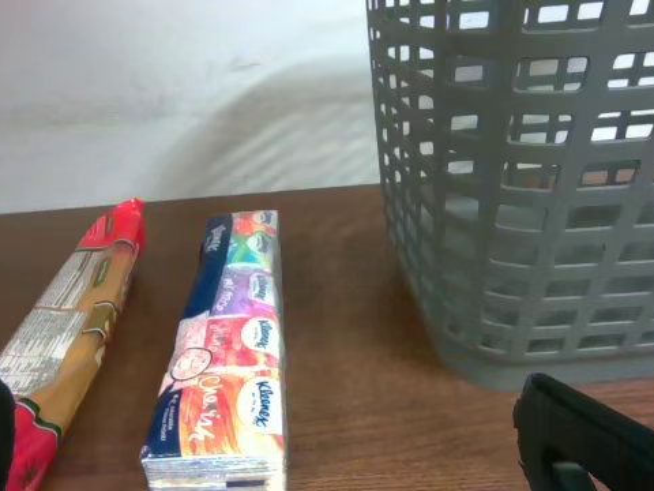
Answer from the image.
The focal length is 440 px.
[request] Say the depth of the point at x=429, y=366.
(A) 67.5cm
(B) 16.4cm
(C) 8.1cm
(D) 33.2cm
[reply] (D)
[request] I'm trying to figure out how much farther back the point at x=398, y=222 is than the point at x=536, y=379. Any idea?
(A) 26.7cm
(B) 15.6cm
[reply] (A)
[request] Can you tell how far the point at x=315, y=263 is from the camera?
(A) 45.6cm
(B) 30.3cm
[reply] (A)
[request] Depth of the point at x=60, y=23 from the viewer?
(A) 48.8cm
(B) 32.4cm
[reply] (A)
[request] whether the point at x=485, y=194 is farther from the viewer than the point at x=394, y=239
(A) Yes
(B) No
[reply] (B)
